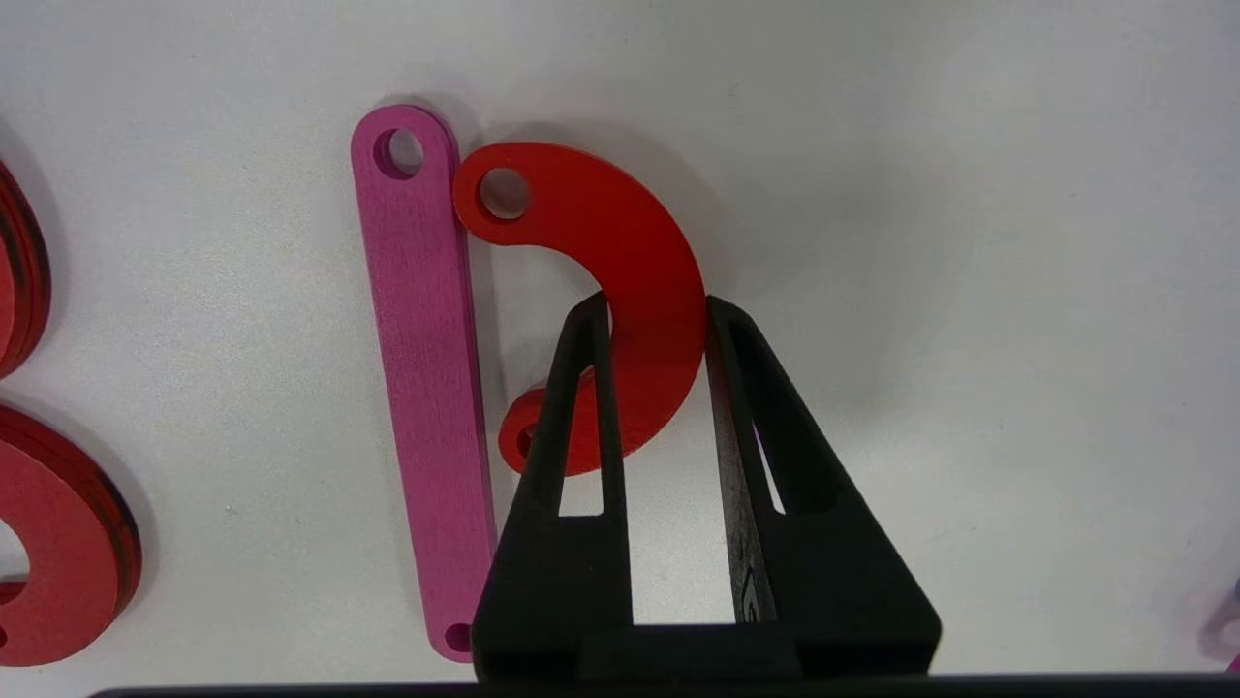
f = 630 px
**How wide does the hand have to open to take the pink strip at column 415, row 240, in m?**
0.019 m.

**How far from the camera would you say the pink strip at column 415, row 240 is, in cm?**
12.1 cm.

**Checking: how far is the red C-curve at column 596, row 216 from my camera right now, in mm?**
110 mm.

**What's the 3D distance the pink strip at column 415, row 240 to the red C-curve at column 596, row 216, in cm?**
3.7 cm.

